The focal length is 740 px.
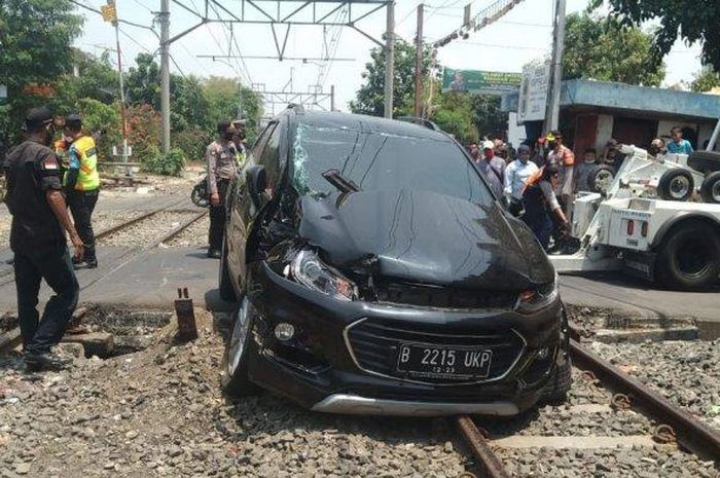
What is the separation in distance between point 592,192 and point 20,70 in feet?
65.5

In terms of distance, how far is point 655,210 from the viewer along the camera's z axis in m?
8.45

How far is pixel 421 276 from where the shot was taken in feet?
12.6

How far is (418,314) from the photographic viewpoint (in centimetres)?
372

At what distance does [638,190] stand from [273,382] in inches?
270

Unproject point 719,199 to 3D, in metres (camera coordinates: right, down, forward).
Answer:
(4.38, -0.48, 9.02)

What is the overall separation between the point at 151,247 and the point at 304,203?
7416 mm

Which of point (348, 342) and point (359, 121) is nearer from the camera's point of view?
point (348, 342)

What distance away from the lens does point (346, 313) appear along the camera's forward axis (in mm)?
3688

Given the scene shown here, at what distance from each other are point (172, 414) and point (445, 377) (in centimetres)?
166

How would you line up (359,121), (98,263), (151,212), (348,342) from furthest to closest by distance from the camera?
(151,212), (98,263), (359,121), (348,342)

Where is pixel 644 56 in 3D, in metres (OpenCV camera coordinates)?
(13.75, -8.85, 35.78)

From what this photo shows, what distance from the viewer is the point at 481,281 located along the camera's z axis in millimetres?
3895

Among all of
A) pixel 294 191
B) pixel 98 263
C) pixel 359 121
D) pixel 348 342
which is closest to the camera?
pixel 348 342

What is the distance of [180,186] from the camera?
2819cm

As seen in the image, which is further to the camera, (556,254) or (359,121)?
(556,254)

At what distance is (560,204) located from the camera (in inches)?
438

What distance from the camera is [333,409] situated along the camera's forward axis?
375 cm

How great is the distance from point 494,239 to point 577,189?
771cm

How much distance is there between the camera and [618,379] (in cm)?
504

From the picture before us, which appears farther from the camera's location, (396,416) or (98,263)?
(98,263)

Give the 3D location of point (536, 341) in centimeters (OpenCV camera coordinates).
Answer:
(96, 56, 402)

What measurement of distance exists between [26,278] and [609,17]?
1131 centimetres
